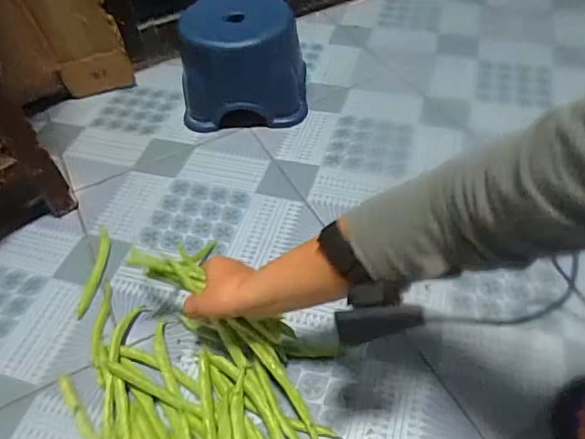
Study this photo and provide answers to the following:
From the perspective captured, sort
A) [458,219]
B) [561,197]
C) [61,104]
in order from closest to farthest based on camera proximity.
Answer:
[561,197], [458,219], [61,104]

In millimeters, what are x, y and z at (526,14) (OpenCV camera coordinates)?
(499, -437, 1052)

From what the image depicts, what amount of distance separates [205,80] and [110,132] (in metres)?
0.201

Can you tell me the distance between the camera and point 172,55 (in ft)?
3.250

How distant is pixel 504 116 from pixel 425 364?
49.1 cm

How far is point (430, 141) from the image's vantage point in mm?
790

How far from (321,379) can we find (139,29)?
0.739 m

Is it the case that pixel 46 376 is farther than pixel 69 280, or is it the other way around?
pixel 69 280

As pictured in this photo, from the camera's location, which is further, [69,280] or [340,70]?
[340,70]

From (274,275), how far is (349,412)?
187mm

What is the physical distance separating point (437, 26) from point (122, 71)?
62.8 centimetres

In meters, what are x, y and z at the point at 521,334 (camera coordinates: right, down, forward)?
(0.264, 0.133, 0.564)

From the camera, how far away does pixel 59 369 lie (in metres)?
0.578

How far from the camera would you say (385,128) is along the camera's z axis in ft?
2.693

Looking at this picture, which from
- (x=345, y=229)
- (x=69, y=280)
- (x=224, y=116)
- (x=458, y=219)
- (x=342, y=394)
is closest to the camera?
(x=458, y=219)

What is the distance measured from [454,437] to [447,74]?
0.645 meters

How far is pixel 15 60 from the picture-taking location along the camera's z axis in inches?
32.55

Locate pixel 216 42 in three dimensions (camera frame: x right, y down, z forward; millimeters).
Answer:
(-115, -269, 758)

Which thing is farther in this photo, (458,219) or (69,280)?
(69,280)

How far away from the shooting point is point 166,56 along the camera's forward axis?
0.984 meters

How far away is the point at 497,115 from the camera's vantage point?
2.773 ft

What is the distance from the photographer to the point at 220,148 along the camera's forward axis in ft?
2.696

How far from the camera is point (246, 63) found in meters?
0.779
